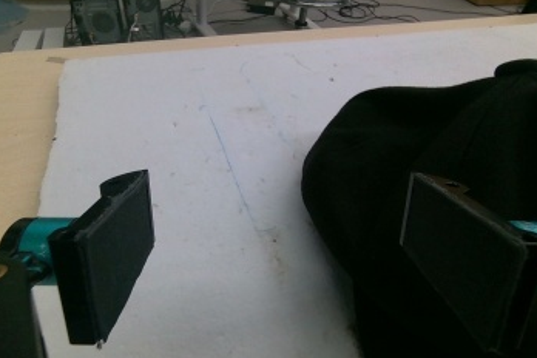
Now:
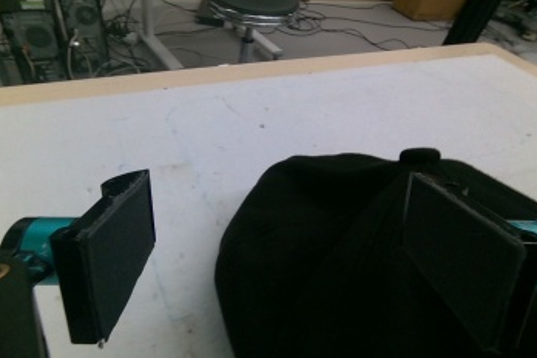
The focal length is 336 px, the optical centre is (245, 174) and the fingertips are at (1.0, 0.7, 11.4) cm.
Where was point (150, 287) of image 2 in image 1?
[235, 203]
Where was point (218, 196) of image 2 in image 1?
[293, 135]
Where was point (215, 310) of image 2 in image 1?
[298, 226]
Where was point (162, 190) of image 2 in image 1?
[240, 128]
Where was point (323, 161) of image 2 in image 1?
[408, 88]
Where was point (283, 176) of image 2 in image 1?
[366, 103]
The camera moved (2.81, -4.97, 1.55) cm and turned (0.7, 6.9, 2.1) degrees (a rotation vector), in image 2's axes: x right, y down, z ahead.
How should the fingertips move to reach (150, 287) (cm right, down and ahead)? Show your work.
Same point in image 1: (235, 203)
Lens distortion: small
With the camera's turn undone = (235, 203) rotated by (-0.7, -6.9, -2.1) degrees = (195, 209)
Disparity in y = 209 - 287 = -78 px
Pixels from centre = 209 - 174 = 35 px
Depth = (focal length · move down - pixels from centre · move ahead) / disparity = (336 · (-4.97) - 35 · 1.55) / (-78) = (-1669.92 - 54.25) / (-78) = -1724.17 / (-78) = 22.1 cm
Right of the camera = (x - centre x) · depth / focal length = (150 - 245) · 22.1 / 336 = -6.2 cm
Down from the camera = (y - centre y) · depth / focal length = (287 - 174) · 22.1 / 336 = 7.4 cm
From the fingertips = (right, down, depth) - fingertips = (-6.2, 7.4, 22.1) - (1.0, 0.7, 11.4) = (-7.2, 6.7, 10.7) cm
Between the fingers? no
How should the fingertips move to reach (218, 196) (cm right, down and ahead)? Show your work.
Same point in image 1: (293, 135)
Lens distortion: small
With the camera's turn undone = (293, 135) rotated by (-0.7, -6.9, -2.1) degrees = (251, 139)
Disparity in y = 139 - 196 = -57 px
Pixels from centre = 139 - 174 = -35 px
Depth = (focal length · move down - pixels from centre · move ahead) / disparity = (336 · (-4.97) - (-35) · 1.55) / (-57) = (-1669.92 - (-54.25)) / (-57) = -1615.67 / (-57) = 28.3 cm
Right of the camera = (x - centre x) · depth / focal length = (218 - 245) · 28.3 / 336 = -2.3 cm
Down from the camera = (y - centre y) · depth / focal length = (196 - 174) · 28.3 / 336 = 1.9 cm
From the fingertips = (right, down, depth) - fingertips = (-2.3, 1.9, 28.3) - (1.0, 0.7, 11.4) = (-3.3, 1.2, 16.9) cm
Between the fingers? no
